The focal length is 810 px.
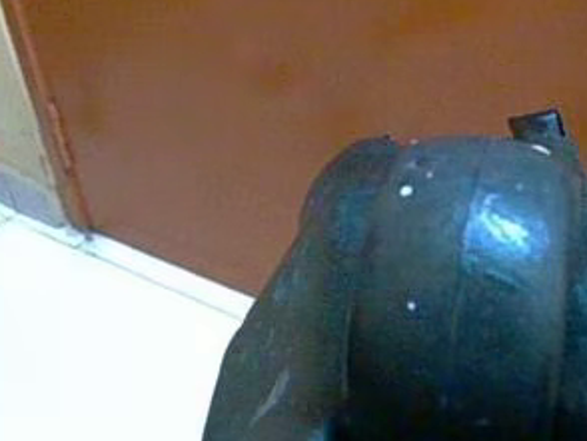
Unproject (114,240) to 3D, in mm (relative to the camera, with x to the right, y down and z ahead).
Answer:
(-246, 23, 1178)

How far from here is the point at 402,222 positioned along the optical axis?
6.1 cm

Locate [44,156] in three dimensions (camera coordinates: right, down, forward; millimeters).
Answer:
(-333, -90, 1137)

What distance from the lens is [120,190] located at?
3.587 feet

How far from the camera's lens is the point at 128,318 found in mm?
1085

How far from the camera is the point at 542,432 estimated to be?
0.06 metres

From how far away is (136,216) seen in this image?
110.9cm

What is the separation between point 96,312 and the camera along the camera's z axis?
1098 millimetres

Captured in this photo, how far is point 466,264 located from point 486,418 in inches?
0.43

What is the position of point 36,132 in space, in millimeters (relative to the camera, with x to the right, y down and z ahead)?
(-338, -120, 1115)

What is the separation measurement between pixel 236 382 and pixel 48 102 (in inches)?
41.20

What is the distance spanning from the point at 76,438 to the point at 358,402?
38.13 inches

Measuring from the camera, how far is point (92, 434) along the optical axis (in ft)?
3.19

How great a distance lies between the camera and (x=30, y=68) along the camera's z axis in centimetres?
102.9

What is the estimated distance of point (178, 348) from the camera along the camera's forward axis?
3.424ft
